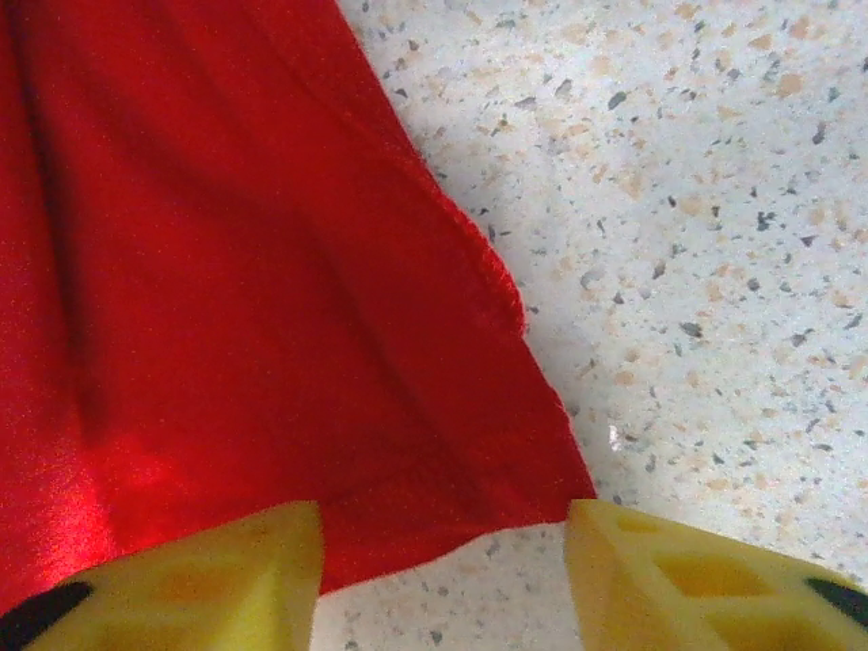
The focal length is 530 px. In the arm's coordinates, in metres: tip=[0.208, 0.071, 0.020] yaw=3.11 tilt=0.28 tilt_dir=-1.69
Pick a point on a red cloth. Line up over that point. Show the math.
Red cloth: pixel (254, 318)
Where the gripper would land: (442, 501)
Offset right in the picture ≈ -0.033 m
Offset up in the picture ≈ 0.036 m
Picture right, in the arm's axes = (cos(yaw), sin(yaw)) = (cos(3.11), sin(3.11)) = (-1.000, 0.032)
Picture up, in the arm's axes = (-sin(yaw), cos(yaw)) = (-0.032, -1.000)
Move = offset right × picture right + offset up × picture up = -0.033 × (-1.000, 0.032) + 0.036 × (-0.032, -1.000) = (0.032, -0.037) m
Goal = tip + move = (0.208, 0.071) + (0.032, -0.037) = (0.240, 0.034) m
Distance to move = √(0.032² + (-0.037)²) = 0.049 m
Lined up before the move (within 0.02 m)? 0.049 ≥ 0.02, so no
